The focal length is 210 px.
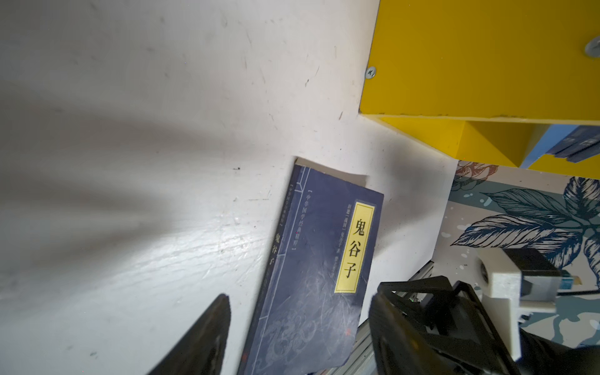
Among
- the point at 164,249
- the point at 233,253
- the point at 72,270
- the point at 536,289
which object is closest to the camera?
the point at 72,270

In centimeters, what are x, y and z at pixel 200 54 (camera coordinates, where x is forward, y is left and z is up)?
(10.5, 4.9, 5.9)

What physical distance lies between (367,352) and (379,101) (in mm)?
441

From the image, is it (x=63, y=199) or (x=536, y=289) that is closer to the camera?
(x=63, y=199)

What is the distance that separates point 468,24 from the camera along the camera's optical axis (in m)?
0.15

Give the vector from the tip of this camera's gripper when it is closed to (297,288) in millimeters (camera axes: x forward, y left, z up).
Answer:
(92, 0, -36)

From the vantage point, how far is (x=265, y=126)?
14.0 cm

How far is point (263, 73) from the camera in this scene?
0.13 m

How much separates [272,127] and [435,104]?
0.426ft

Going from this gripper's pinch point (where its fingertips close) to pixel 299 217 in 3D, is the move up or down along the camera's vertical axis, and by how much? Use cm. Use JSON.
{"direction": "up", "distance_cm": 2.5}

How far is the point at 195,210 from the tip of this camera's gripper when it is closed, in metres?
0.07

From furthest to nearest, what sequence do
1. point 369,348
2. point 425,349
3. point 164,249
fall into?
point 369,348 → point 164,249 → point 425,349

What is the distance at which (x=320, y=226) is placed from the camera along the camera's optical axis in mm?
187

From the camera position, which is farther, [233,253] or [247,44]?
[233,253]

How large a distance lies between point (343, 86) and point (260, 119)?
0.304 ft

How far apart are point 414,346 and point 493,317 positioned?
22.6 centimetres

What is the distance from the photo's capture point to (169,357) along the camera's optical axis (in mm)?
62

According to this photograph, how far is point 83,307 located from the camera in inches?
3.71

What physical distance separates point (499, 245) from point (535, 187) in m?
0.18

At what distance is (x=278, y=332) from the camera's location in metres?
0.18

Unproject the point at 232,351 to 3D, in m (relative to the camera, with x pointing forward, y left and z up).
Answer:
(0.167, 0.052, -0.125)

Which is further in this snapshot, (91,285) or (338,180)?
(338,180)

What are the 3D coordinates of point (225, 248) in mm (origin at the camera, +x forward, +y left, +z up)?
(139, 49, -40)

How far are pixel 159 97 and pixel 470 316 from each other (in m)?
0.31

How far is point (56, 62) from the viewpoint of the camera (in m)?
0.07

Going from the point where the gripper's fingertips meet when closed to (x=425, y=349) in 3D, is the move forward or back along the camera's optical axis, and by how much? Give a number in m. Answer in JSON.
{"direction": "back", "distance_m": 0.030}

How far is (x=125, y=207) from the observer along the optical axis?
3.83 inches
